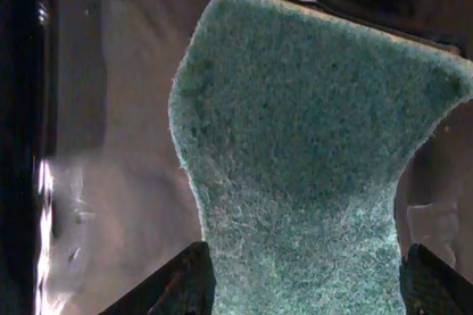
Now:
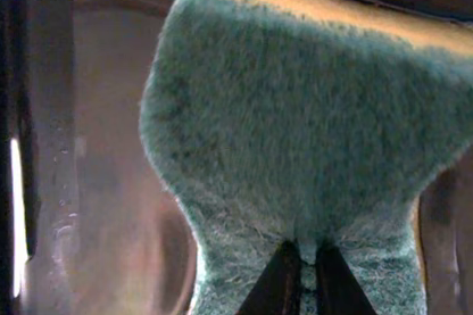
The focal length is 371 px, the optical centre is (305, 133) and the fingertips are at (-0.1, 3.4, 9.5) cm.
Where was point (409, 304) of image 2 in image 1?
[395, 291]
